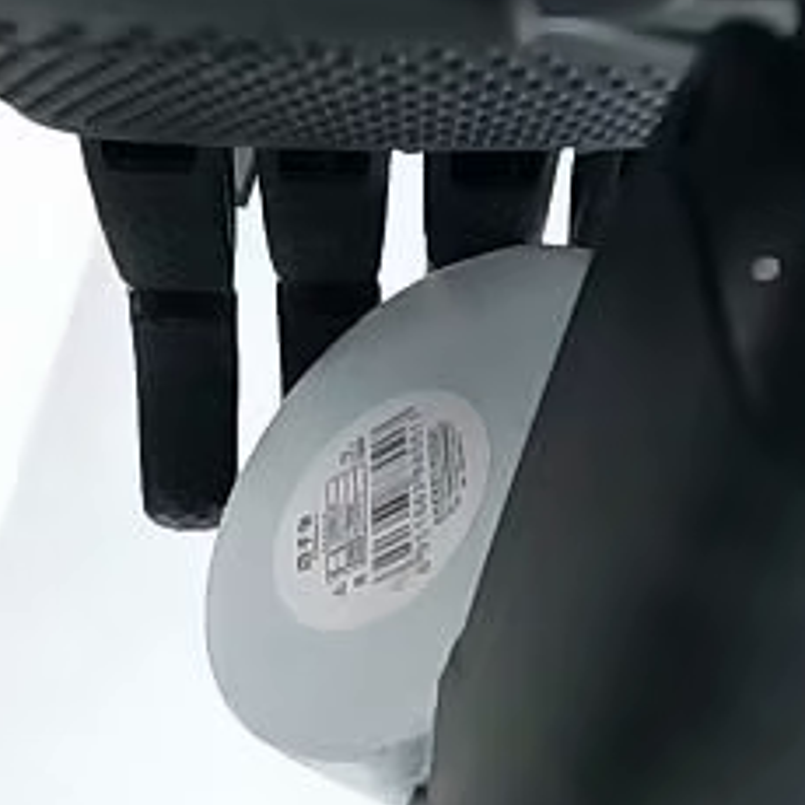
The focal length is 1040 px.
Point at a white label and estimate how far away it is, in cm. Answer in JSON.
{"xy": [390, 498], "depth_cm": 10.9}
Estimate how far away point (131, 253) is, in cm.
13.8
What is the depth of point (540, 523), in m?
0.058
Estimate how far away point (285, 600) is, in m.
0.115
